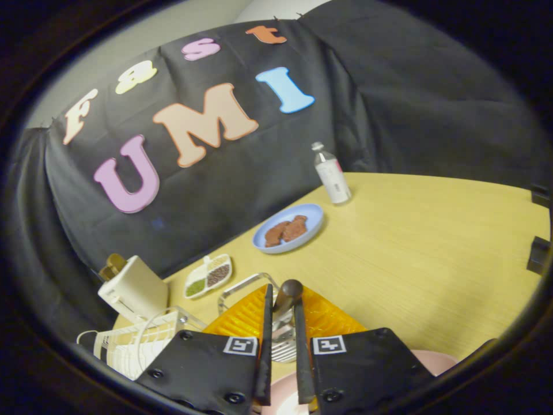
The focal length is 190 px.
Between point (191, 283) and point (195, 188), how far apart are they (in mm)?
438

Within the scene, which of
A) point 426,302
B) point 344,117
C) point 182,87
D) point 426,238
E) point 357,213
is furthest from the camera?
point 344,117

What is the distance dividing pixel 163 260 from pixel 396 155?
1.332m

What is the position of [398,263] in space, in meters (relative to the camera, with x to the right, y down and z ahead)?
(0.188, 0.098, 0.236)

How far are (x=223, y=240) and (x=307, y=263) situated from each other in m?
0.532

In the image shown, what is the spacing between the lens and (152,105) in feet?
1.914

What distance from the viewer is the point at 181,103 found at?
2.058 feet

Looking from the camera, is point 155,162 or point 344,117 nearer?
point 155,162

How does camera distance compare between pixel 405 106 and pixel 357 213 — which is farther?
pixel 405 106

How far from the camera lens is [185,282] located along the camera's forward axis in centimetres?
52.8

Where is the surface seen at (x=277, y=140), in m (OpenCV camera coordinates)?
(0.001, -0.336, 0.784)

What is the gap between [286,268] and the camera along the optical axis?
382mm

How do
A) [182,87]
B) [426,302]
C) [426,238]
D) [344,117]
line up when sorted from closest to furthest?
[426,302] → [426,238] → [182,87] → [344,117]

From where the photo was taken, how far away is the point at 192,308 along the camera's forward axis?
0.368m

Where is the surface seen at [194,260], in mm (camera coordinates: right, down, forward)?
(-377, 271, 777)

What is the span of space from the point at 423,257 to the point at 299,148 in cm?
71.6

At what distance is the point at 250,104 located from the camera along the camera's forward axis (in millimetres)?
720

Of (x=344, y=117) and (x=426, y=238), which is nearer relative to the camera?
(x=426, y=238)

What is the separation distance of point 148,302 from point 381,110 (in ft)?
4.271

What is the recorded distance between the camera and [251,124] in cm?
74.0

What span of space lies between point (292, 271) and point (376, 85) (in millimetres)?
1058

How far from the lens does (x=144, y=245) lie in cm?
69.2

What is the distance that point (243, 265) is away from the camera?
0.478 meters
